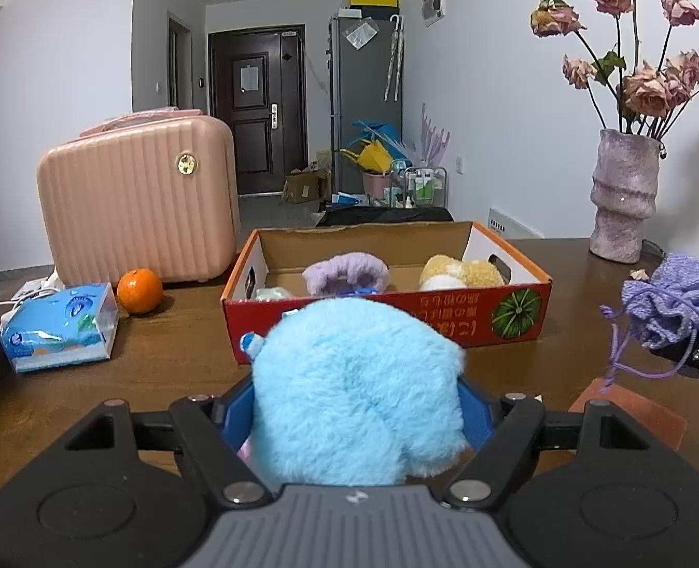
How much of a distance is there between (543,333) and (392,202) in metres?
2.102

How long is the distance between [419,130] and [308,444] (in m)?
2.667

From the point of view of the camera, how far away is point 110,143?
1.387 ft

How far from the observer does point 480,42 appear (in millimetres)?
1421

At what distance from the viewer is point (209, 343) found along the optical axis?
1.314ft

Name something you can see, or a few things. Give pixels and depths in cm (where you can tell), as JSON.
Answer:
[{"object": "box", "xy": [413, 307]}, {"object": "fluffy blue plush", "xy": [361, 393], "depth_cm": 12.4}, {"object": "pouch", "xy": [693, 300]}, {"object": "yellow plush", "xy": [462, 272], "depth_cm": 42.9}]

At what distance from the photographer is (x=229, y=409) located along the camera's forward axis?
0.350ft

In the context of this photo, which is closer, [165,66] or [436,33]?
[436,33]

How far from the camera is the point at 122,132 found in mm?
428

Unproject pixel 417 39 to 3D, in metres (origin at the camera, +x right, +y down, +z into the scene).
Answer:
(0.459, -1.684, 2.257)

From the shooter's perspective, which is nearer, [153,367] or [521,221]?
[153,367]

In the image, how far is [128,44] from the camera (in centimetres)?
195.7

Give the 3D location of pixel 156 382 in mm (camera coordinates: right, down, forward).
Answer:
(-189, 96, 337)

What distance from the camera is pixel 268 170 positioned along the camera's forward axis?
4.609 meters

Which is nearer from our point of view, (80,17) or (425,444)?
(425,444)

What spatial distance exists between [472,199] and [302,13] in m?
3.624

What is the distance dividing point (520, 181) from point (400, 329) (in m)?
1.397

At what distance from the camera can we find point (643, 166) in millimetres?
501
